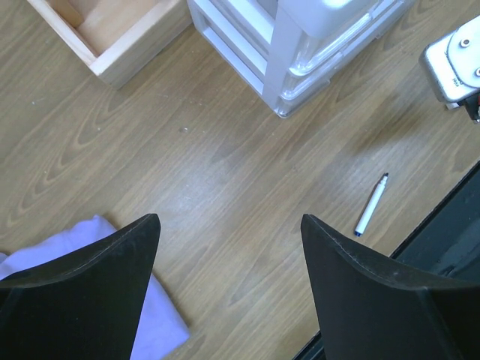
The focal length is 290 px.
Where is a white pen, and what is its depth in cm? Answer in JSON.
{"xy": [367, 214], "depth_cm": 36.5}
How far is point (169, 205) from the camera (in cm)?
37.7
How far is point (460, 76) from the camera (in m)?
0.179
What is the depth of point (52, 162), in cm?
38.0
